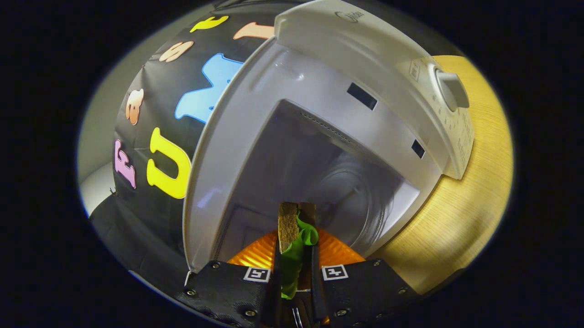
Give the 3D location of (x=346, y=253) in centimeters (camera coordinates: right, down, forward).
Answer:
(3.4, 6.3, 8.0)

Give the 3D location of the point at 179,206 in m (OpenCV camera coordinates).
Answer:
(-0.562, 0.202, 0.532)

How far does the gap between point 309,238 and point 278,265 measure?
0.117 ft

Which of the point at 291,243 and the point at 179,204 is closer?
the point at 291,243

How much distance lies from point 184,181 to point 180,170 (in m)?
0.062

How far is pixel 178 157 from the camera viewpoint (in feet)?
1.573

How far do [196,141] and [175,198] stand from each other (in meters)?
0.342

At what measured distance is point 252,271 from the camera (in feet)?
0.187

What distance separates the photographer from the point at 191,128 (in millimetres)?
454

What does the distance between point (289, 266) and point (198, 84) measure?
0.672 metres

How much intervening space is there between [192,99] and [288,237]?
628mm

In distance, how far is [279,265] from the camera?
71 mm

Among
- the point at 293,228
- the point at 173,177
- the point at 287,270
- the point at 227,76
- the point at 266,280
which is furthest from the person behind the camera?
the point at 173,177

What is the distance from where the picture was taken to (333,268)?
0.197 ft

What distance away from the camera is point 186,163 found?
493mm

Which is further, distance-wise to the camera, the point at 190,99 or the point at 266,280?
the point at 190,99

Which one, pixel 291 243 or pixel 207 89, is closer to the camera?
pixel 291 243

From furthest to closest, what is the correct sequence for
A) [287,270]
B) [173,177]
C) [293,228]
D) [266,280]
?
[173,177], [293,228], [287,270], [266,280]

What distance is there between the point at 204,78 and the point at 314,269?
68.1cm

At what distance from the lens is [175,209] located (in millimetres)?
531

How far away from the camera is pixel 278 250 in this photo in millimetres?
89

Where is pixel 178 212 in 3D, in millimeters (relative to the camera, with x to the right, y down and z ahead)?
(-581, 242, 537)

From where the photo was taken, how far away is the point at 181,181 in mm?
509
